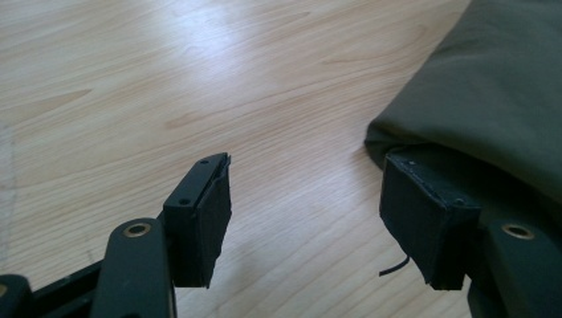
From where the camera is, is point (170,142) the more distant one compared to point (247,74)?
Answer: no
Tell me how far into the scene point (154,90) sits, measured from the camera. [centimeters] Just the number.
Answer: 19
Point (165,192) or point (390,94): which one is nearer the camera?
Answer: point (165,192)
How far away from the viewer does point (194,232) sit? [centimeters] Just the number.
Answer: 7
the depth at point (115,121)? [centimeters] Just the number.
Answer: 18
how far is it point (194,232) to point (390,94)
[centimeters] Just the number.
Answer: 17
